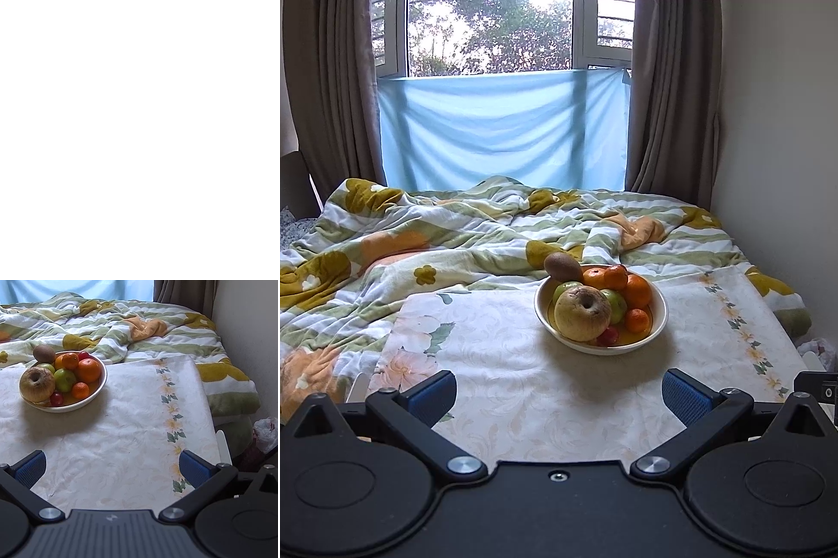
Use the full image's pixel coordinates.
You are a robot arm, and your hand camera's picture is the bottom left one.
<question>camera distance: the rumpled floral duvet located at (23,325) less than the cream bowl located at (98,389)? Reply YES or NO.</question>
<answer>NO</answer>
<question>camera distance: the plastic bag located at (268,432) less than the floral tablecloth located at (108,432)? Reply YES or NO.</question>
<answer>NO</answer>
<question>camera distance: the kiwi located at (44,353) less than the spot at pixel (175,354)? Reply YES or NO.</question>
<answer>YES</answer>
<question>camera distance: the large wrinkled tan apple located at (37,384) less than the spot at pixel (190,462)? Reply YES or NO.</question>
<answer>NO</answer>
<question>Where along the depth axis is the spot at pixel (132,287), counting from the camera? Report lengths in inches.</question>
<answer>roughly 55.4 in</answer>
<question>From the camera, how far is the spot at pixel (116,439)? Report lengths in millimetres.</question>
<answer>roughly 383 mm</answer>
